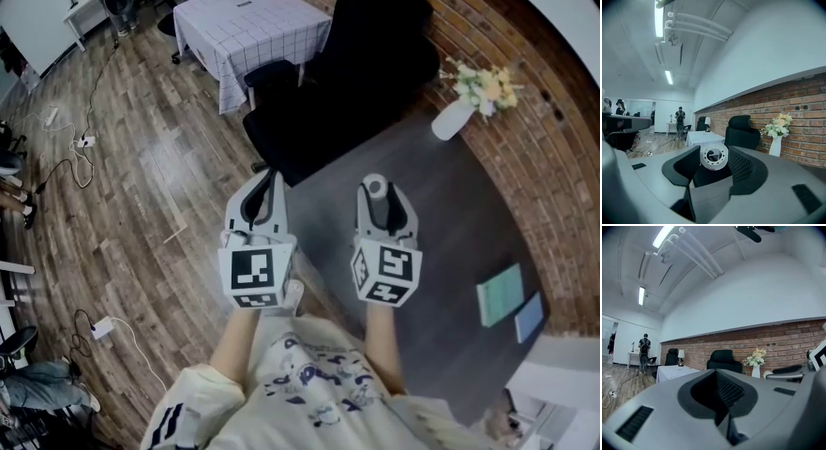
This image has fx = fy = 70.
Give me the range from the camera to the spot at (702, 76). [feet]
Approx. 8.0ft.
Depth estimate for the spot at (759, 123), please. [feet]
Approx. 2.0ft.
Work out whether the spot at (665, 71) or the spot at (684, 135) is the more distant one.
The spot at (684, 135).
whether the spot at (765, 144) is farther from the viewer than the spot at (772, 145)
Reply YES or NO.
YES.
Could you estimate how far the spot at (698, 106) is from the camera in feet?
Approx. 8.9ft.
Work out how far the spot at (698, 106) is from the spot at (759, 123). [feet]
Approx. 8.0ft.
